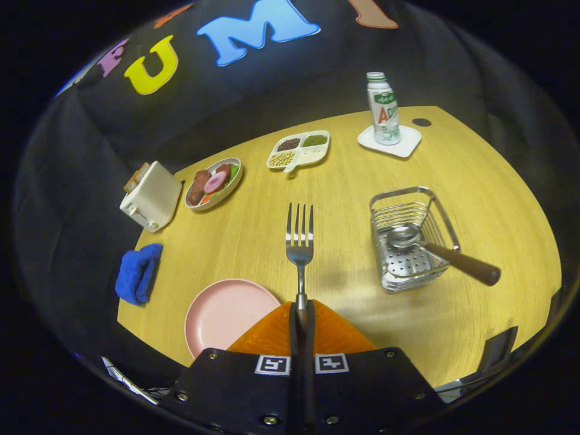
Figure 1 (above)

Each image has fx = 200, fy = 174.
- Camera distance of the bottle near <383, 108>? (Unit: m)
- 0.316 meters
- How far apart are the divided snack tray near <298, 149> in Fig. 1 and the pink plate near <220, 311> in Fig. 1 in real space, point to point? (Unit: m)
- 0.455 meters
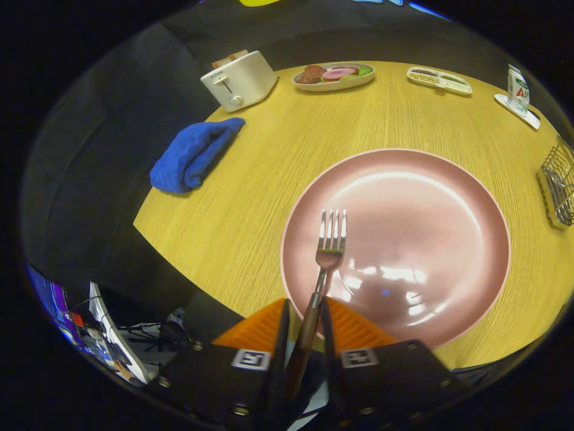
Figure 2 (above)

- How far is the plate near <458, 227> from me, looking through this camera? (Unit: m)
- 0.126 meters
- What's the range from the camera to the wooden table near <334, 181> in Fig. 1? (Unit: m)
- 0.382 meters
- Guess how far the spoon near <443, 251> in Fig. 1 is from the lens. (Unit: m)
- 0.125 meters
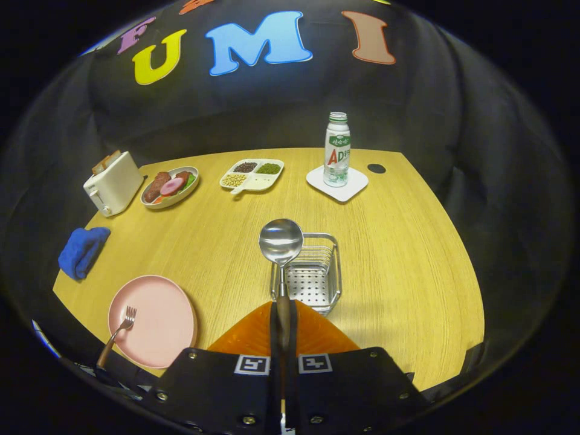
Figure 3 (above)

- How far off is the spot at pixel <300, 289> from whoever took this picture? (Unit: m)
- 0.268 meters
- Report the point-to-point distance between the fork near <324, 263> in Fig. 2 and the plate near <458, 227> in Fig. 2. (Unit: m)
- 0.131 meters
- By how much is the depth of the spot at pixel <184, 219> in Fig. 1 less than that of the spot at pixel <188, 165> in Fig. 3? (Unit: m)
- 0.166 meters
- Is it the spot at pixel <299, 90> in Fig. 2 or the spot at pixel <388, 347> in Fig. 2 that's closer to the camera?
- The spot at pixel <388, 347> in Fig. 2
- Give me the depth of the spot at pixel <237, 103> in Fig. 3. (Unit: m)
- 0.593 meters
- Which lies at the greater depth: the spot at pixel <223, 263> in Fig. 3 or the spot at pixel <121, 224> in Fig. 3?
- The spot at pixel <121, 224> in Fig. 3
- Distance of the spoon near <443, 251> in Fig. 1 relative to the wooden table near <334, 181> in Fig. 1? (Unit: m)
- 0.284 meters
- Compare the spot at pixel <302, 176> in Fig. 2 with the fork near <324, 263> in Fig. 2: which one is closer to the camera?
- The fork near <324, 263> in Fig. 2
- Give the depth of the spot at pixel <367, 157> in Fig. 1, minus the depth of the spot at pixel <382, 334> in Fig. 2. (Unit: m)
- 0.315 meters
